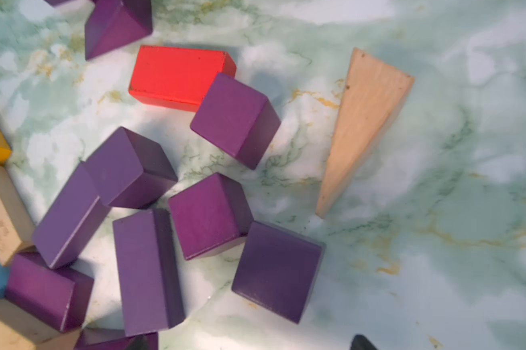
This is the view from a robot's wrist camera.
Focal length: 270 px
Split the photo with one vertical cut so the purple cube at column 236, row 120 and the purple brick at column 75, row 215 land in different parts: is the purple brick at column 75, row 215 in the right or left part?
left
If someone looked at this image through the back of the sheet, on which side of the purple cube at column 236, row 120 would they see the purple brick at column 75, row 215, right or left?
right
